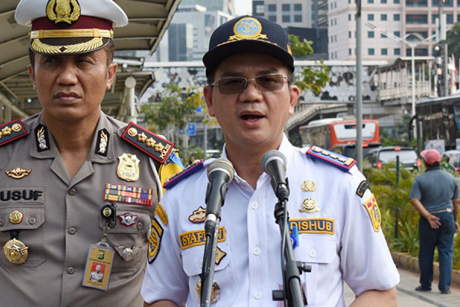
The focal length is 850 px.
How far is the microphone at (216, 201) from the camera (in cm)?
232.6
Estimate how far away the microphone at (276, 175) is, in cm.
233.8
